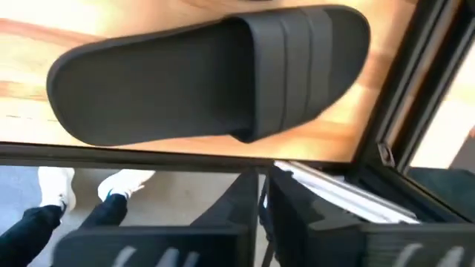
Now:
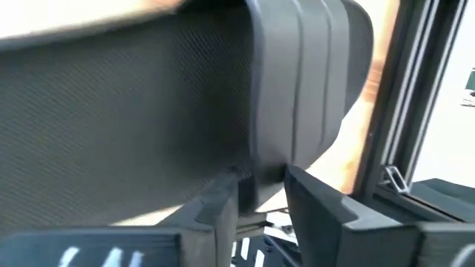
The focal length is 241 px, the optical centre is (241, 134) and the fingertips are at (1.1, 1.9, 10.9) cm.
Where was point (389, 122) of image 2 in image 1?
[386, 107]
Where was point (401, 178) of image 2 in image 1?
[390, 155]
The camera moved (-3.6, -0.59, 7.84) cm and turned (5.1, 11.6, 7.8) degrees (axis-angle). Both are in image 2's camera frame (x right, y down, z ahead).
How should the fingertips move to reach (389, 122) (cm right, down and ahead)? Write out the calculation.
Same point in image 1: (386, 107)
Lens distortion: small
Without the rotation = (386, 107) rotated by (-5.1, -11.6, -7.8) degrees = (322, 116)
Shift in x = 322 - 389 = -67 px
Pixels from centre = 322 - 241 = 81 px
Depth = (focal length * move right - pixels from centre * move ahead) / shift = (241 * (-3.6) - 81 * 7.84) / (-67) = (-867.6 - 635.04) / (-67) = -1502.64 / (-67) = 22.4 cm
Right of the camera = (x - centre x) * depth / focal length = (389 - 241) * 22.4 / 241 = 13.8 cm
Down from the camera = (y - centre y) * depth / focal length = (122 - 134) * 22.4 / 241 = -1.1 cm
Offset = (right, down, depth) - fingertips = (13.8, -1.1, 22.4) - (1.1, 1.9, 10.9) = (12.7, -3.0, 11.5) cm
Between the fingers? no
